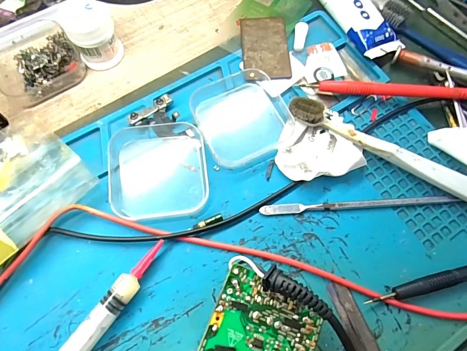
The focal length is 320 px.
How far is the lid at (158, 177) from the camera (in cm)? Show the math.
Opposite edges: (108, 171), (207, 171)
Real size ≈ 6.8 cm
Size in pixels = 207 - 108 = 99 px
Depth = focal length * real size / size in pixels = 320 * 6.8 / 99 = 22.0 cm
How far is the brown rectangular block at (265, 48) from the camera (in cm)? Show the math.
Opposite edges: (271, 17), (271, 79)
Real size ≈ 5.0 cm
Size in pixels = 79 - 17 = 62 px
Depth = focal length * real size / size in pixels = 320 * 5.0 / 62 = 25.8 cm
